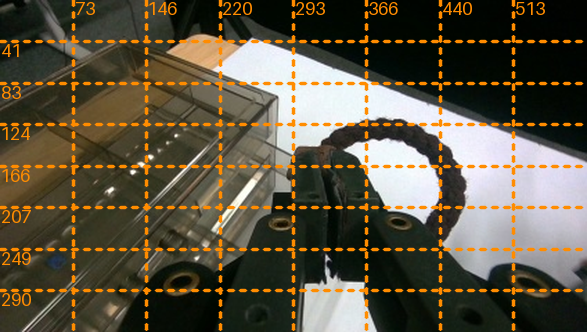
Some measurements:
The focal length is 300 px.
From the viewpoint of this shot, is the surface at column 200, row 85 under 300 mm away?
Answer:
Yes
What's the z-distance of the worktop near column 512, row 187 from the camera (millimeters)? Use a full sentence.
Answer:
The picture puts the worktop near column 512, row 187 at a depth of 291 mm.
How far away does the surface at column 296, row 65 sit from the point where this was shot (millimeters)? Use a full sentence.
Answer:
In camera coordinates, the surface at column 296, row 65 has a depth of 387 mm.
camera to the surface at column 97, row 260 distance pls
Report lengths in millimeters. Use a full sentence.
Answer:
From where the picture was taken, the surface at column 97, row 260 is about 120 mm away.
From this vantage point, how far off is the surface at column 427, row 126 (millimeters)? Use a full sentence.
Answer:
In this image, the depth of the surface at column 427, row 126 is roughly 335 mm.
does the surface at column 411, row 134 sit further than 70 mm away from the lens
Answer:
Yes
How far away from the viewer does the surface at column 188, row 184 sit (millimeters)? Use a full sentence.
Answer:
From the lens, the surface at column 188, row 184 is about 145 mm away.
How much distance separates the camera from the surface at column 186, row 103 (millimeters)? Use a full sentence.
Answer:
From the lens, the surface at column 186, row 103 is about 225 mm away.
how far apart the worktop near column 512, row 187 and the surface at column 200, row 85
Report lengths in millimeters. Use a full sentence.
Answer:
The estimated distance from the surface at column 200, row 85 to the worktop near column 512, row 187 is 301 mm.
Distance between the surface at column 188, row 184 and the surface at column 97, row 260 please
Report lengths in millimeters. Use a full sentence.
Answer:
The estimated distance from the surface at column 97, row 260 to the surface at column 188, row 184 is 48 mm.
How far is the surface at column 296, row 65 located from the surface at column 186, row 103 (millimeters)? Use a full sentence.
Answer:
The surface at column 296, row 65 and the surface at column 186, row 103 sit about 200 mm from each other.
